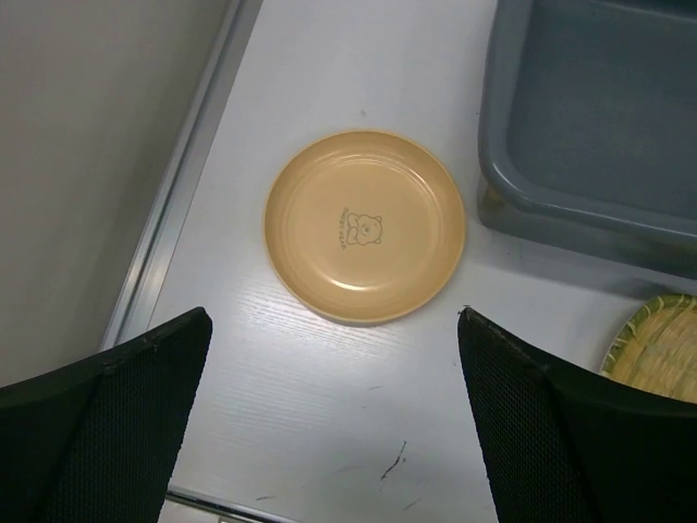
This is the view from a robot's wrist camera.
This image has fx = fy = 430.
### So in this frame, is the gripper off to the left or the right of the metal strip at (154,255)?
right

### Which way across the photo must the plate at (364,217) be dragged so that it reaches the metal strip? Answer right or left.
left

### i'm wondering: would 49cm forward take the fingertips past the metal strip? Yes or no?
yes

### Quick check: if the gripper pushes 14cm straight ahead, do the fingertips go beyond the plate at (364,217)? Yes or no?
no

